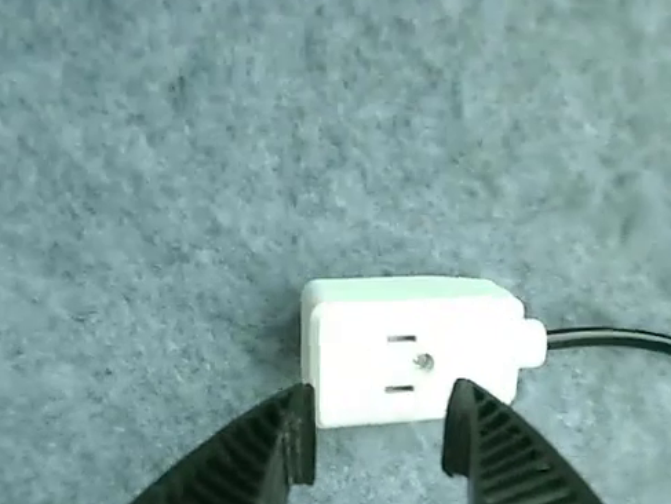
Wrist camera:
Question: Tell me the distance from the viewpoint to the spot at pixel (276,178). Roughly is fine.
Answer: ~0.15 meters

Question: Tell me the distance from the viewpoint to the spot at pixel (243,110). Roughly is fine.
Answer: ~0.14 meters

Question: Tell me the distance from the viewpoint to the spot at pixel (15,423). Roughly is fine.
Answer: ~0.16 meters

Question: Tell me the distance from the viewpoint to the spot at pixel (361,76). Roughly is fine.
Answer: ~0.14 meters

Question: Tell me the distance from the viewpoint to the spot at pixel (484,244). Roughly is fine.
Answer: ~0.15 meters

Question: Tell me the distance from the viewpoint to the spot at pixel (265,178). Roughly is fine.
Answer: ~0.15 meters

